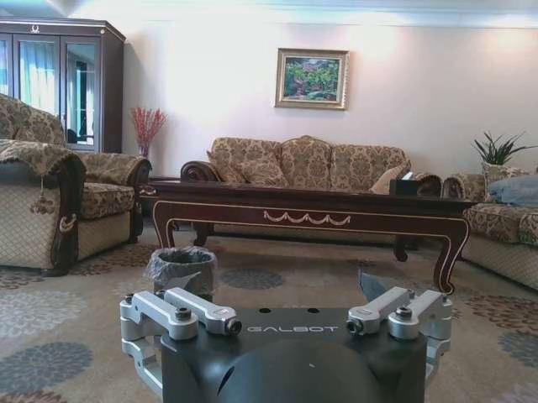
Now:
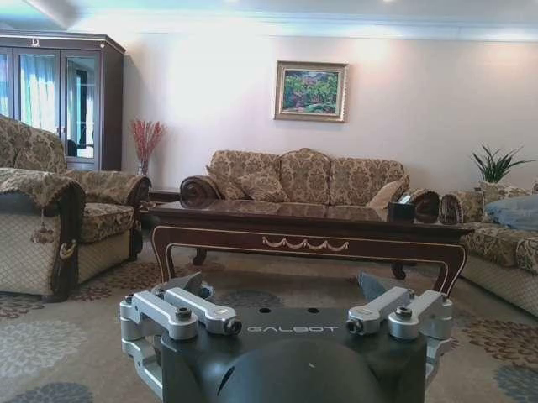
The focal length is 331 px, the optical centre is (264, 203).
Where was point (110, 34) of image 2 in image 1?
[110, 21]
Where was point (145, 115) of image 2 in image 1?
[145, 103]
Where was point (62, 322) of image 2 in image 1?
[62, 293]
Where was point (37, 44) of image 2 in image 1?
[37, 30]
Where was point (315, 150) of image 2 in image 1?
[316, 137]
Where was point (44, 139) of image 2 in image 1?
[44, 120]
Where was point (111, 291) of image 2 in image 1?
[111, 268]
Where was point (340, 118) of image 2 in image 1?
[341, 106]
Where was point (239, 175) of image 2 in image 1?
[240, 162]
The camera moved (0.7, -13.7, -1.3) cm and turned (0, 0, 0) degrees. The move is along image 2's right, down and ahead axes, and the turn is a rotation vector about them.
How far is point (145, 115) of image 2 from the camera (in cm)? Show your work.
Same point in image 1: (145, 103)
Lens distortion: small
Without the rotation = (145, 103) rotated by (0, 0, 0) degrees = (145, 103)
Disparity in y = 103 - 115 = -12 px
Pixels from centre = 103 - 203 = -100 px
Depth = (focal length * move down - pixels from centre * move ahead) / disparity = (331 * (-13.7) - (-100) * (-1.3)) / (-12) = (-4534.7 - 130) / (-12) = -4664.7 / (-12) = 388.7 cm
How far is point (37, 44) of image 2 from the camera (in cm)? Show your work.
Same point in image 1: (37, 30)
Lens distortion: small
Without the rotation = (37, 30) rotated by (0, 0, 0) degrees = (37, 30)
Disparity in y = 30 - 44 = -14 px
Pixels from centre = 30 - 203 = -173 px
Depth = (focal length * move down - pixels from centre * move ahead) / disparity = (331 * (-13.7) - (-173) * (-1.3)) / (-14) = (-4534.7 - 224.9) / (-14) = -4759.6 / (-14) = 340.0 cm
